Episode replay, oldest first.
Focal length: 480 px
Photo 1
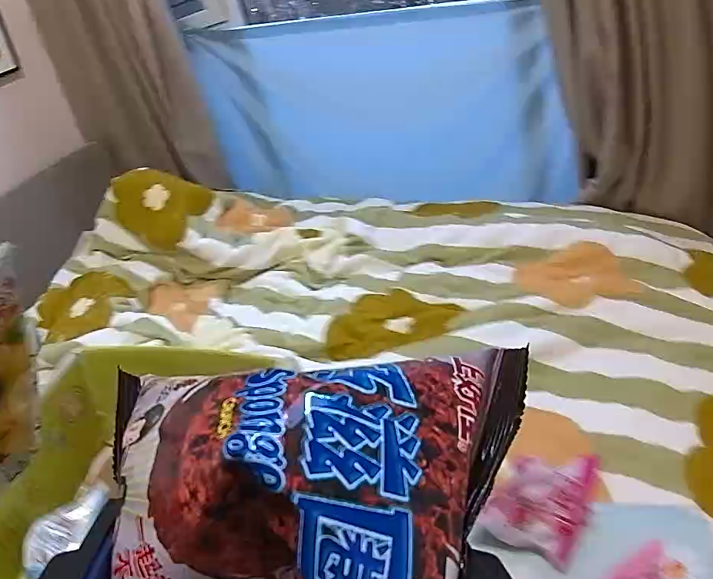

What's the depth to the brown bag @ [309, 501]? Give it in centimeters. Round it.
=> 7 centimeters
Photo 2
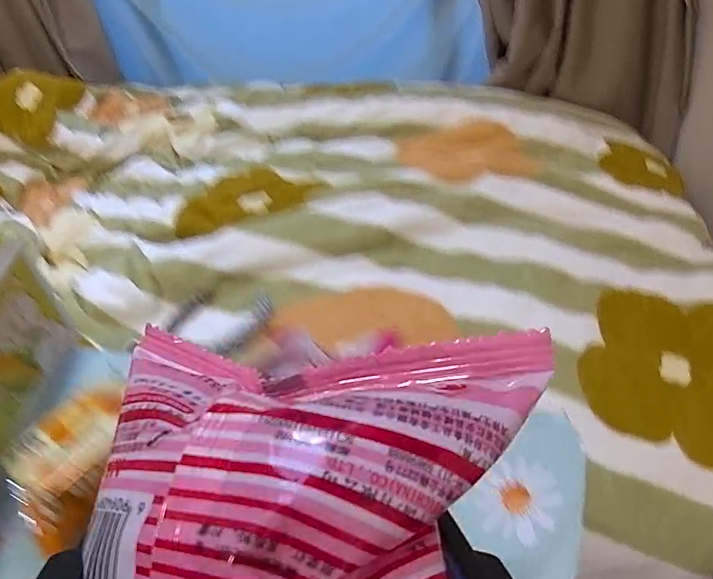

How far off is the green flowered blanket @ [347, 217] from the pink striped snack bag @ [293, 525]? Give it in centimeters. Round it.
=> 65 centimeters
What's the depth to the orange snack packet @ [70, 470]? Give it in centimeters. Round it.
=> 22 centimeters
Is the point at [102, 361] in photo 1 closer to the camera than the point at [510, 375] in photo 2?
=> no
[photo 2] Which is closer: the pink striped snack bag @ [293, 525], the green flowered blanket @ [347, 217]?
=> the pink striped snack bag
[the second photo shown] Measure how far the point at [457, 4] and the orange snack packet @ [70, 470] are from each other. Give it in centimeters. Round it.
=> 140 centimeters
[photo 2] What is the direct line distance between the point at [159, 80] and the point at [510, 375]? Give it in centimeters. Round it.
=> 167 centimeters
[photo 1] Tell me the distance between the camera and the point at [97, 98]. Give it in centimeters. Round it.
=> 140 centimeters
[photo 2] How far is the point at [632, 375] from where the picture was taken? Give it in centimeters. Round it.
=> 51 centimeters
